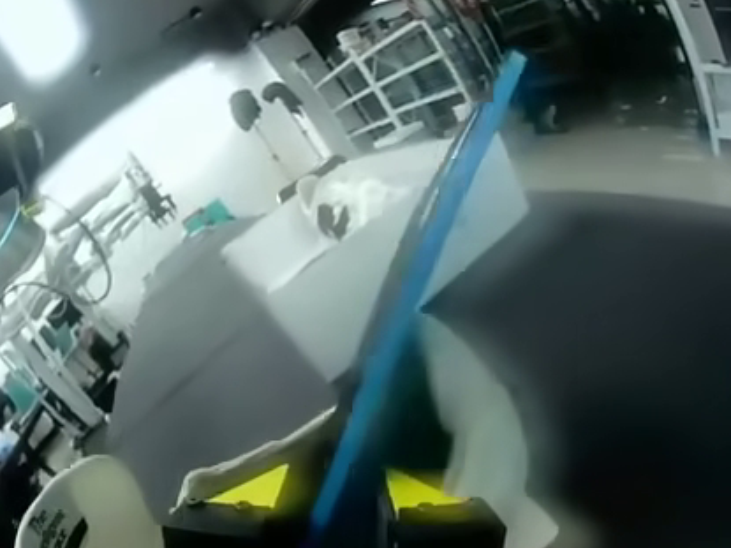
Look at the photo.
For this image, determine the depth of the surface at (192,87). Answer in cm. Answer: 377 cm
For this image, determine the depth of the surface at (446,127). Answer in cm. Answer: 354 cm
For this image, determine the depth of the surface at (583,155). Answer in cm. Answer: 229 cm
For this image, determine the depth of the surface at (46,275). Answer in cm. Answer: 113 cm
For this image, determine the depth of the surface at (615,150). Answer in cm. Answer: 214 cm
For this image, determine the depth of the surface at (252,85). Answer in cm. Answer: 416 cm
